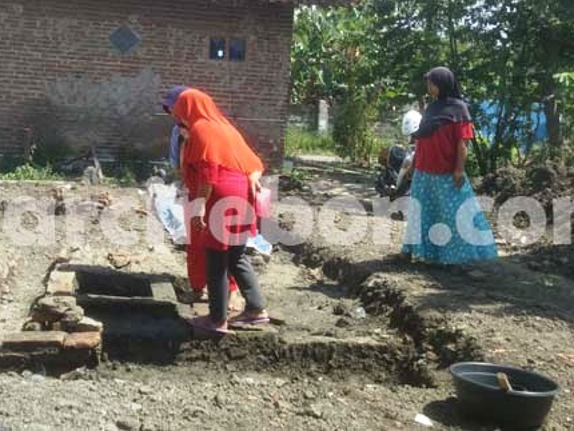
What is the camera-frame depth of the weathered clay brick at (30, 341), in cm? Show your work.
Edge pixels: (1, 340), (64, 340)
Real span parallel to the image plane: about 34.0 cm
Apparent span = 64 - 1 = 63 px
Focal length: about 860 px
Depth = focal length * real span / apparent span = 860 * 34.0 / 63 = 464.1 cm
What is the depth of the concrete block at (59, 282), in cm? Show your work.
Edge pixels: (46, 283), (76, 283)
Real span parallel to the image plane: about 20.7 cm
Apparent span = 76 - 46 = 30 px
Depth = focal length * real span / apparent span = 860 * 20.7 / 30 = 593.4 cm
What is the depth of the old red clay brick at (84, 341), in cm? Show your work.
Edge pixels: (63, 340), (101, 340)
Real span parallel to the image plane: about 21.6 cm
Apparent span = 101 - 63 = 38 px
Depth = focal length * real span / apparent span = 860 * 21.6 / 38 = 488.8 cm
